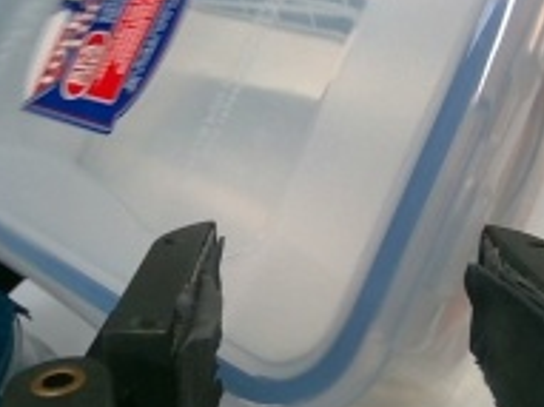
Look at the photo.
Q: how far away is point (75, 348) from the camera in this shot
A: 48.7 centimetres.
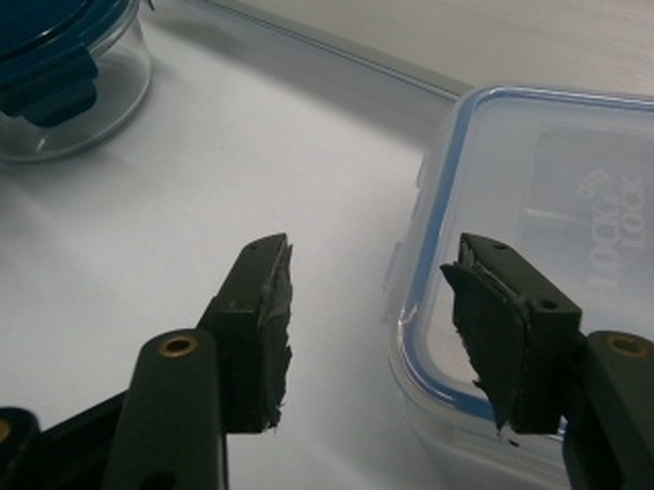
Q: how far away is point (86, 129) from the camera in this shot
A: 28.8 centimetres.
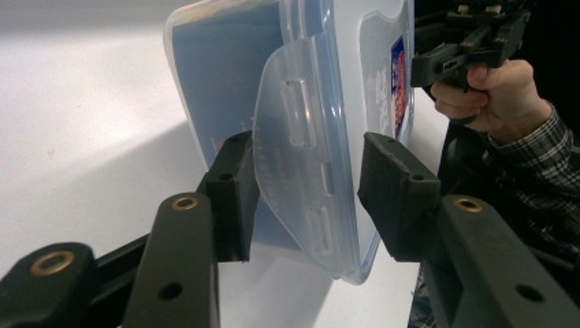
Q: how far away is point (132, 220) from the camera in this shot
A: 12.9 centimetres.
